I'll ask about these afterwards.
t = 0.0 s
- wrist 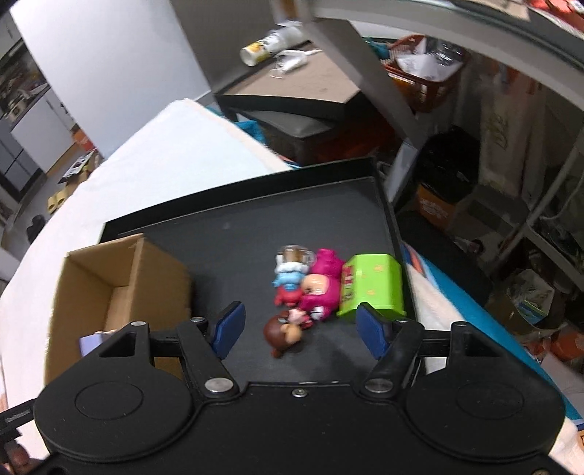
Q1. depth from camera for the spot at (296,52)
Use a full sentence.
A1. The spot at (296,52) is at a depth of 56 cm.

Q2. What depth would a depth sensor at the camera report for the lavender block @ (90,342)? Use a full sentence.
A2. The lavender block @ (90,342) appears at a camera distance of 22 cm.

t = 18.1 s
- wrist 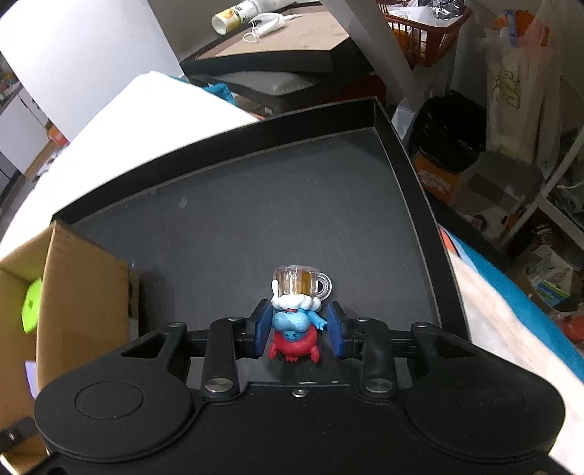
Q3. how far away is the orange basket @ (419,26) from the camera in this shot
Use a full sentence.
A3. The camera's distance to the orange basket @ (419,26) comes out to 24 cm.

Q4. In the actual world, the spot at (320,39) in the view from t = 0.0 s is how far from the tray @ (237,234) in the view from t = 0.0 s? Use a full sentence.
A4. The tray @ (237,234) in the view from t = 0.0 s lies at a distance from the spot at (320,39) in the view from t = 0.0 s of about 24 cm.

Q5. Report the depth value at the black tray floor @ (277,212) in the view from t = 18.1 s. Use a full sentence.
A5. The range from the camera to the black tray floor @ (277,212) in the view from t = 18.1 s is 20 cm.

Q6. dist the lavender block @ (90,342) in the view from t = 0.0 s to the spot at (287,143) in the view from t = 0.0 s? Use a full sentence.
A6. The Euclidean distance from the lavender block @ (90,342) in the view from t = 0.0 s to the spot at (287,143) in the view from t = 0.0 s measures 42 cm.

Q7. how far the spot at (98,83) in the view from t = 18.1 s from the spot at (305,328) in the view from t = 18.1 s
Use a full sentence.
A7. The segment joining the spot at (98,83) in the view from t = 18.1 s and the spot at (305,328) in the view from t = 18.1 s has a length of 153 cm.

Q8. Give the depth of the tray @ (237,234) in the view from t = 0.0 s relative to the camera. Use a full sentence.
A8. From the lens, the tray @ (237,234) in the view from t = 0.0 s is about 31 cm away.

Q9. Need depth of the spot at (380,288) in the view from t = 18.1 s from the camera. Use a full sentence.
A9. The spot at (380,288) in the view from t = 18.1 s sits 17 cm from the camera.

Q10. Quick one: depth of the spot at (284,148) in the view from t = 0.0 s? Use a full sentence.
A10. The camera's distance to the spot at (284,148) in the view from t = 0.0 s comes out to 47 cm.

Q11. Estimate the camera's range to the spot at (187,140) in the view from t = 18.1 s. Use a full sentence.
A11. The z-distance from the camera to the spot at (187,140) in the view from t = 18.1 s is 28 cm.

